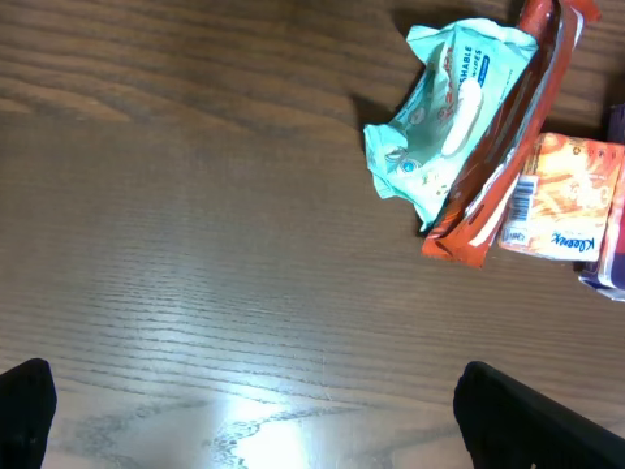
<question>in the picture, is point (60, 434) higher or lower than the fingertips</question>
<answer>lower</answer>
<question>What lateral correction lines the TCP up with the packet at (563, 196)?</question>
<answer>right: 0.187 m</answer>
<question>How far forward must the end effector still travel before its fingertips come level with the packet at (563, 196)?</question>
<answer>0.166 m</answer>
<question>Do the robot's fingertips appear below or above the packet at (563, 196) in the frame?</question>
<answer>below</answer>
